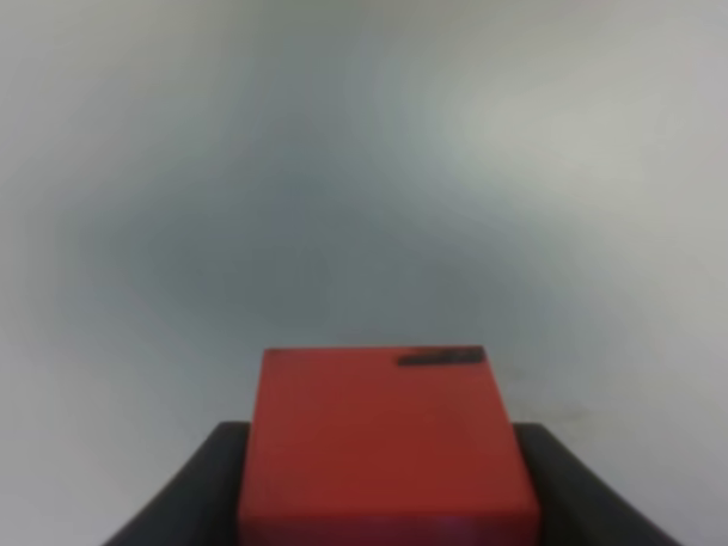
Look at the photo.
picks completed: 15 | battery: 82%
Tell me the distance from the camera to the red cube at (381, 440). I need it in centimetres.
10.9
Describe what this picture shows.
A blocky object is held between dark gripper fingers at the bottom of the view, above a pale, blurry surface with a darker shadowy area.
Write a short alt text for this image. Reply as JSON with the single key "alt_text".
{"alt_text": "Close view of a block between dark gripper fingers over a blurred pale grey surface"}
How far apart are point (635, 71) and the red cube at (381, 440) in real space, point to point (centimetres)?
13.3
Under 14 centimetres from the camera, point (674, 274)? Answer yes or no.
No
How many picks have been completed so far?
15 picks
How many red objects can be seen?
There is one red object.
